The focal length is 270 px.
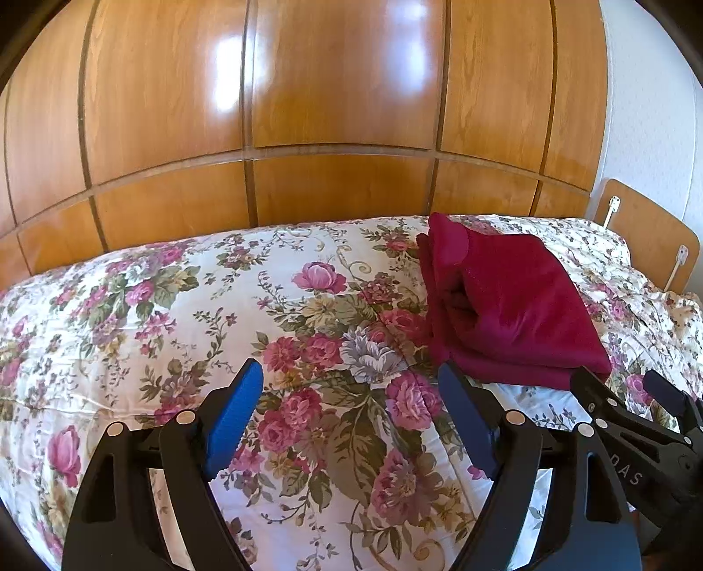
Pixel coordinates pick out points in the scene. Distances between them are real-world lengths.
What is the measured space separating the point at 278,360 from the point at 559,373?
27.2 centimetres

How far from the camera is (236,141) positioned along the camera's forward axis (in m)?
0.427

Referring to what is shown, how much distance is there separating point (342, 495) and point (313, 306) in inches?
7.96

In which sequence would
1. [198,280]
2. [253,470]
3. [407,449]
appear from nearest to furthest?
[253,470] → [407,449] → [198,280]

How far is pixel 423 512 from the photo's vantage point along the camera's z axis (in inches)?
5.33

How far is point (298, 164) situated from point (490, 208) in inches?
20.07

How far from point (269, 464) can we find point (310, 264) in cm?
26.5

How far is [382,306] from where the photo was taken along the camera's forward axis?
1.016 ft

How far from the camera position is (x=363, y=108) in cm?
44.4

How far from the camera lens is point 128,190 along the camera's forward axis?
0.404m

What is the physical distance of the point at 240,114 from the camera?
0.397 meters

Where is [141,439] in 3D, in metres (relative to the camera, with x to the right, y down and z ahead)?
(-0.070, 0.048, 0.060)

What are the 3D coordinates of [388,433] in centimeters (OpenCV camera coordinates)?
(2.8, 10.6, 18.7)

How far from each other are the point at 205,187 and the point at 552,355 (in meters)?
0.607

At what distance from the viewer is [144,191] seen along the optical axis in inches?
16.50

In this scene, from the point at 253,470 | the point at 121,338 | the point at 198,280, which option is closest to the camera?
the point at 253,470

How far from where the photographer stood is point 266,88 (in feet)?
1.243

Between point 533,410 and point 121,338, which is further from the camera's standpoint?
point 121,338

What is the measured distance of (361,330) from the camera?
276 millimetres

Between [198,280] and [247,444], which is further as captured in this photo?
[198,280]

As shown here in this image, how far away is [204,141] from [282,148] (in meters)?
0.159

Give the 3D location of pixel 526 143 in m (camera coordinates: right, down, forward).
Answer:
(0.477, -0.410, 0.546)
